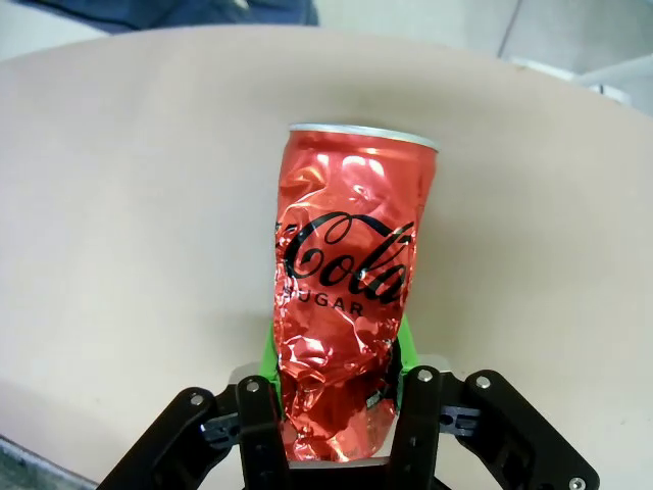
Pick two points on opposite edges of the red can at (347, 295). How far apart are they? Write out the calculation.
Physical span ~ 4.1 cm
Opposite edges: (276, 283), (404, 305)
Span in the image = sqrt((404 - 276)**2 + (305 - 283)**2) = 130 px
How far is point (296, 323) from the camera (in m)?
0.114
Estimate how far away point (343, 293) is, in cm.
11.0
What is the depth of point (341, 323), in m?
0.112
